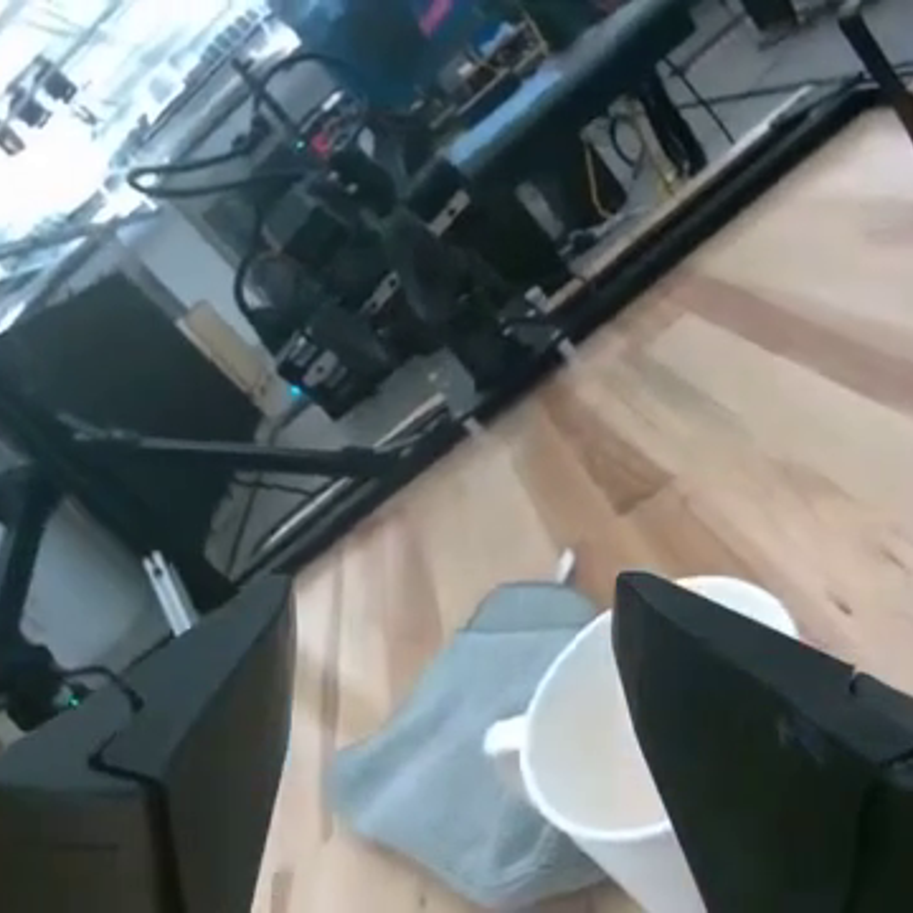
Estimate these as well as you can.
hand lateral shift for the white mug:
Right by 1.8 inches
the grey cloth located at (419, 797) forward distance from tips along the gripper's pointing direction:
8.1 inches
wrist cam up-down from the tool axis to the grey cloth:
Down by 8.7 inches
required vertical end effector shift to the white mug, wrist frame:
Down by 4.4 inches
fingertips to the white mug along approach axis:
4.1 inches
